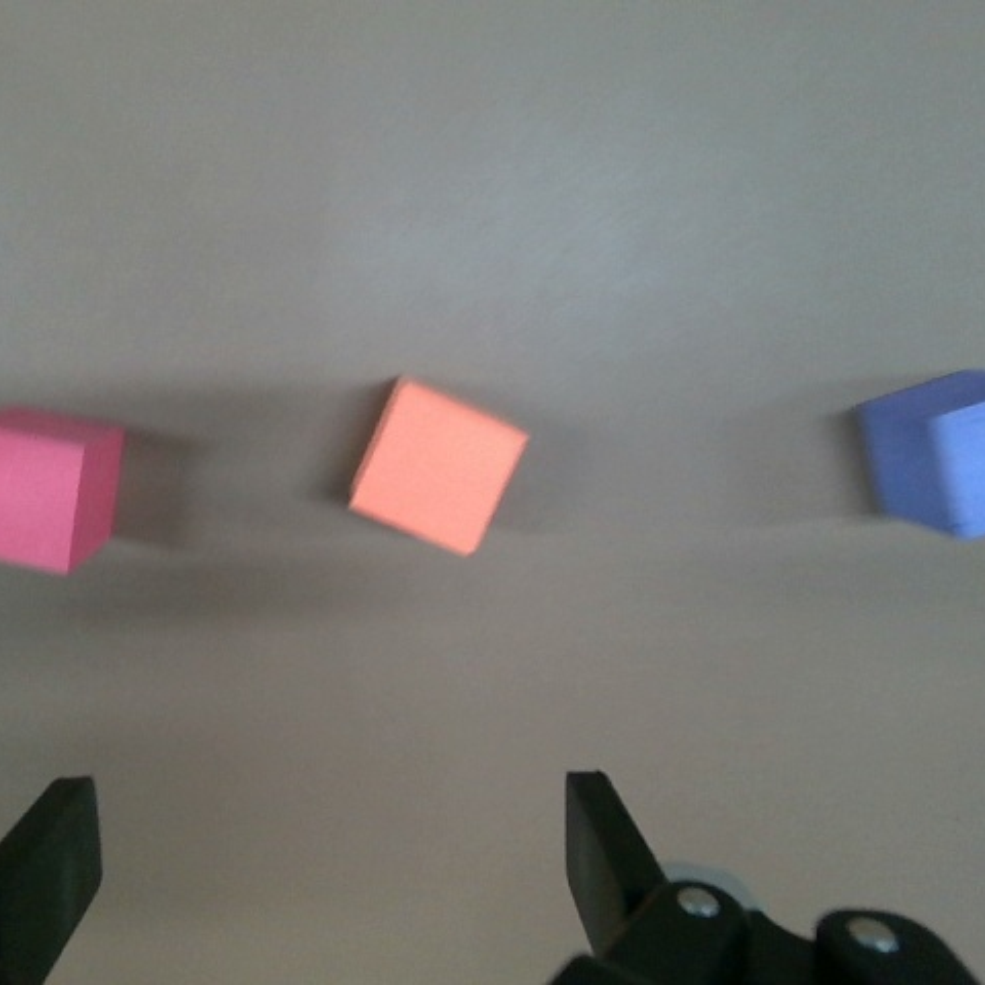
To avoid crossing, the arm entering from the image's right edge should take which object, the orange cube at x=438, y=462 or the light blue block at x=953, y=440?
the light blue block

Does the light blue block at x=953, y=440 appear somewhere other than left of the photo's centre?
yes

